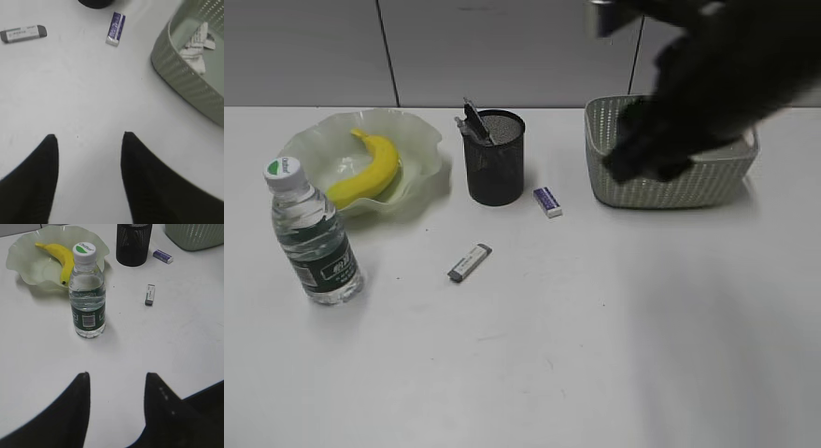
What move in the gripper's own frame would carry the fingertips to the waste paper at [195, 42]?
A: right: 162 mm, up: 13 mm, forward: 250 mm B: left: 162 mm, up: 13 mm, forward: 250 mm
A
